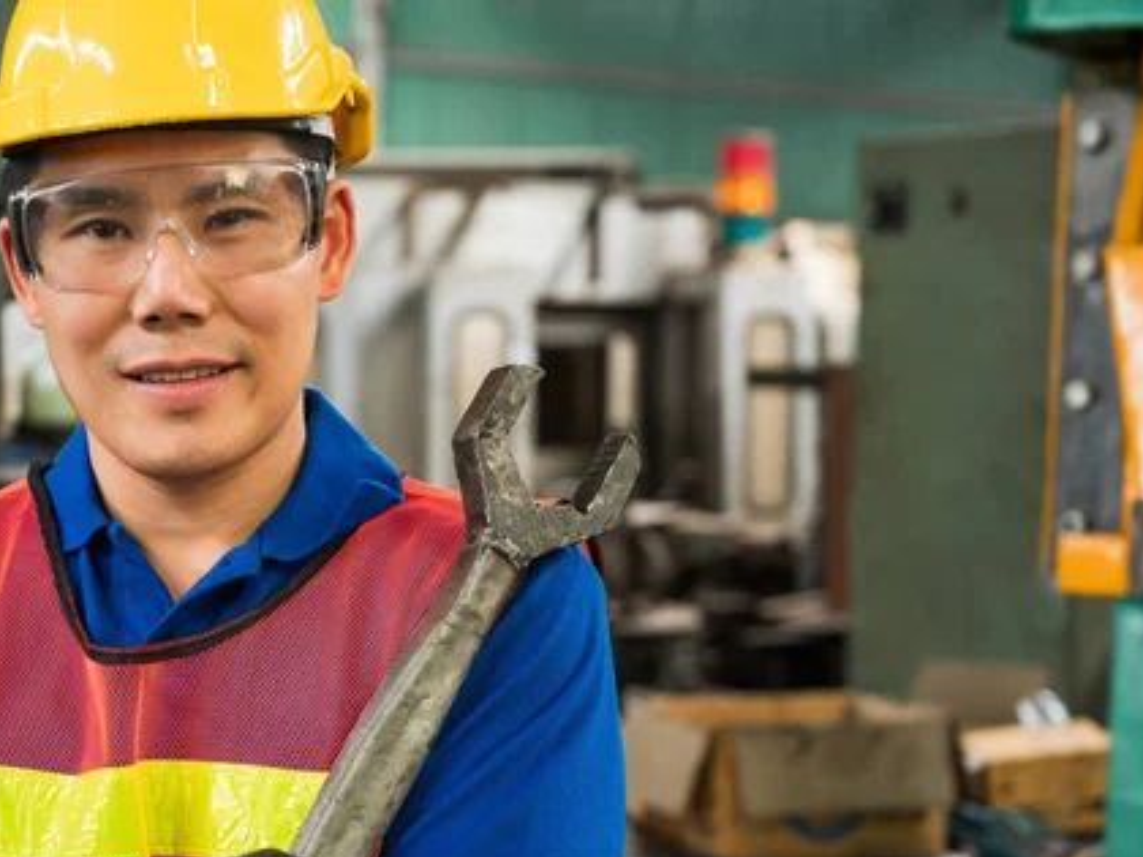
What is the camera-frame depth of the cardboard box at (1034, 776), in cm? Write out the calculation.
Edges: (964, 776), (1108, 776)
Real size across the view ~ 30.3 cm
Size in pixels = 1108 - 964 = 144 px
Focal length ~ 2340 px
Depth = focal length * real size / size in pixels = 2340 * 30.3 / 144 = 492.4 cm
